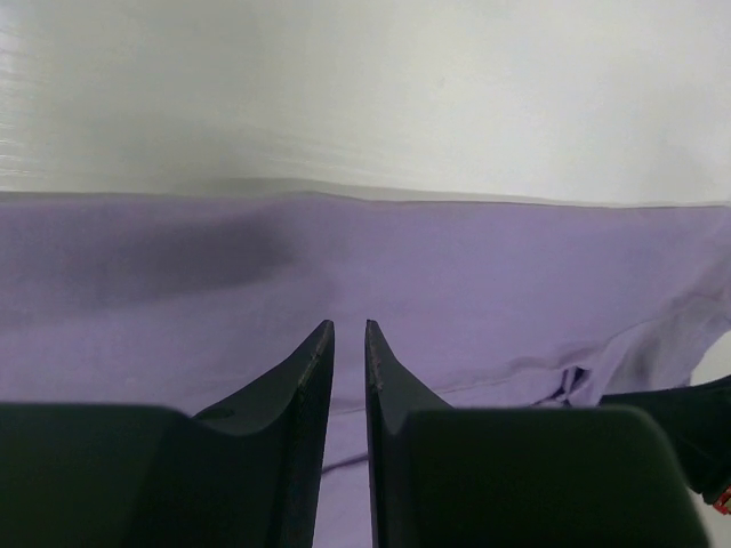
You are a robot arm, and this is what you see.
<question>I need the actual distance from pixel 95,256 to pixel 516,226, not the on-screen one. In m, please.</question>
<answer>0.184 metres.</answer>
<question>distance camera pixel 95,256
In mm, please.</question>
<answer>133 millimetres.</answer>
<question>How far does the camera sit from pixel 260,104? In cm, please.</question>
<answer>14.3 centimetres.</answer>
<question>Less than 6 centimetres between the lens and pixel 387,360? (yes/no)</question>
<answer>No.</answer>
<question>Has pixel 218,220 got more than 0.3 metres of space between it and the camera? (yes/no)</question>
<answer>No.</answer>
